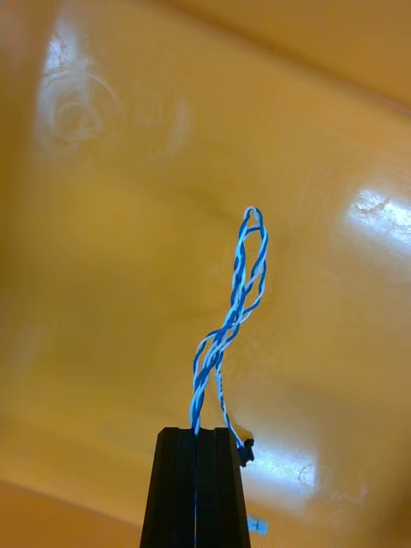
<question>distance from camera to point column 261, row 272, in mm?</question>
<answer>Depth: 160 millimetres.</answer>
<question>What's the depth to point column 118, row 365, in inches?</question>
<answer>Its depth is about 7.0 inches.</answer>
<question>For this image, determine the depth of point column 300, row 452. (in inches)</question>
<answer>Somewhere near 7.4 inches.</answer>
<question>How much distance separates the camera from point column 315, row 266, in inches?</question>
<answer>The camera is 6.2 inches from point column 315, row 266.</answer>
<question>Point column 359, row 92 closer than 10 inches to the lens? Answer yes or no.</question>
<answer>yes</answer>
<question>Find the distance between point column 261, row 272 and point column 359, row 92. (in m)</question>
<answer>approx 0.085 metres</answer>
